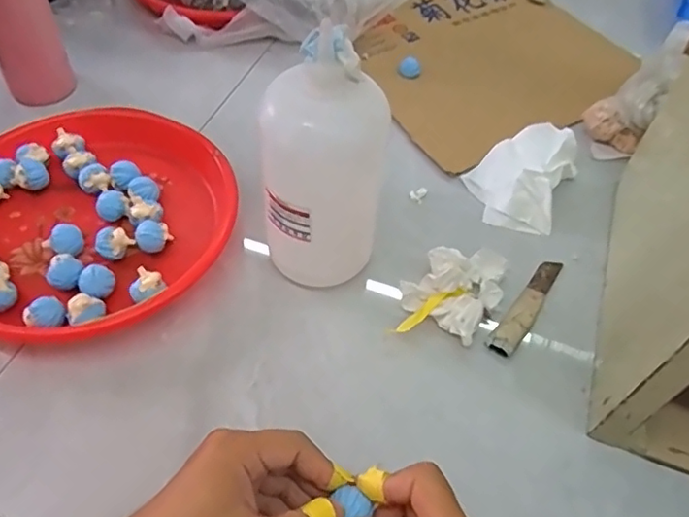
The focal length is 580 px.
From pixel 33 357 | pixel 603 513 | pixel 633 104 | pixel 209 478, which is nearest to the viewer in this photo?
pixel 209 478

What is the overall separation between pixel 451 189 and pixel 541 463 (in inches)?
10.64

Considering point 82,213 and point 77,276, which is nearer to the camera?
point 77,276

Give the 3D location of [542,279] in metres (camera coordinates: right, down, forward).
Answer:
(0.177, 0.019, 0.517)

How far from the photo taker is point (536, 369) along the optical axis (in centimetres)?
45.8

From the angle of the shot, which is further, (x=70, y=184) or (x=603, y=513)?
(x=70, y=184)

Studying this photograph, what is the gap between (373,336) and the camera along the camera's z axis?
1.547ft

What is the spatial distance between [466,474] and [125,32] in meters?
0.638

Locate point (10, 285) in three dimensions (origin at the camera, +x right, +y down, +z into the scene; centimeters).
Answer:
(-26.6, 2.1, 46.2)

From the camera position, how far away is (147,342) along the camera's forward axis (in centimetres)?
45.7

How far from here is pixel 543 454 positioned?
420 millimetres

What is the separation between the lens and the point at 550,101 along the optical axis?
676mm

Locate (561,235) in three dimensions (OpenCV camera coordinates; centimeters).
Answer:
(20.4, -2.1, 54.7)

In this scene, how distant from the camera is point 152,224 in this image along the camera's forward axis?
0.500 metres

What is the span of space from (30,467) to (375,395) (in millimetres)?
244

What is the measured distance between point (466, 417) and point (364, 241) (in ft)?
0.528

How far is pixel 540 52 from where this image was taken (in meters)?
0.720

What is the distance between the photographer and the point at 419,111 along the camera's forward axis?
662 millimetres

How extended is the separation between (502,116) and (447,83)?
0.252ft

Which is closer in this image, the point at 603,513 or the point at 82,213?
the point at 603,513

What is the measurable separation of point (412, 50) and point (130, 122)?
13.84 inches

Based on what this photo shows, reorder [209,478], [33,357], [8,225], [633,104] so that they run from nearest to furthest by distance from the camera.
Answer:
[209,478], [33,357], [8,225], [633,104]

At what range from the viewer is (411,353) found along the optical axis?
463mm
